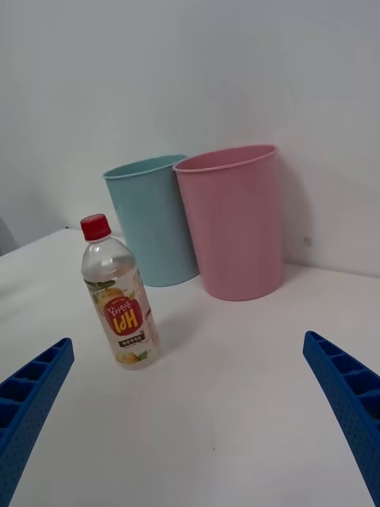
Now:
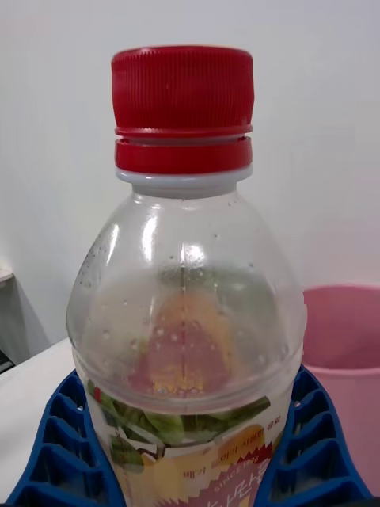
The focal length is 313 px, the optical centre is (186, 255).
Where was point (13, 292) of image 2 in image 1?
out of view
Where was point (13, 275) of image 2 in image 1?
out of view
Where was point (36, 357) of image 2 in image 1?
[20, 249]
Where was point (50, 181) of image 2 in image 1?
[18, 90]
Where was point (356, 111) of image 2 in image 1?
[242, 11]
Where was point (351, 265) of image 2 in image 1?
[244, 128]
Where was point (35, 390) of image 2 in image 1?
[23, 264]
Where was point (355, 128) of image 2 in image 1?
[242, 24]
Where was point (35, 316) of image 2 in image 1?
[10, 233]
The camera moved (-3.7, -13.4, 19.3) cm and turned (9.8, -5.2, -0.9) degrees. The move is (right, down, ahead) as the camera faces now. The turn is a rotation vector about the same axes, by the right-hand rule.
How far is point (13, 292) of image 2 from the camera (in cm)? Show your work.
Same point in image 1: out of view, so can't triangulate
Estimated depth ≈ 158.4 cm
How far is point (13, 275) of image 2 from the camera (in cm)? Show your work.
Same point in image 1: out of view, so can't triangulate
Estimated depth ≈ 148.2 cm
